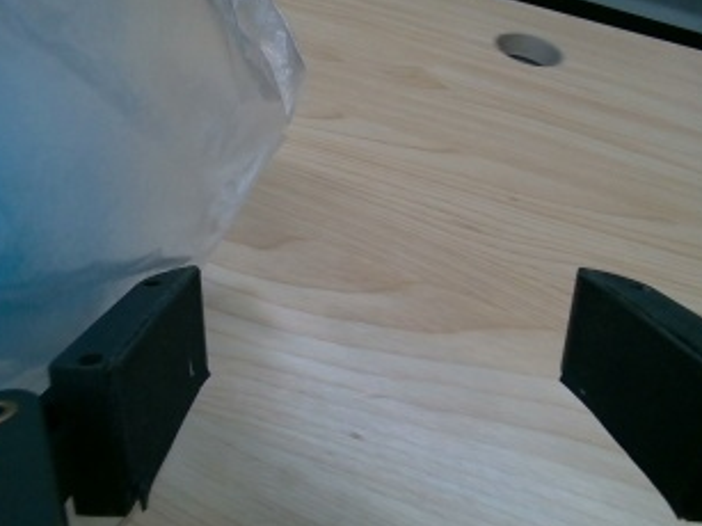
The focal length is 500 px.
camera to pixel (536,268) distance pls 219 millimeters
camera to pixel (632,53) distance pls 374 millimeters
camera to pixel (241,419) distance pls 159 millimeters
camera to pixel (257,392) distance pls 166 millimeters
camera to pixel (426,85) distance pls 306 millimeters
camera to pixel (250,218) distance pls 215 millimeters
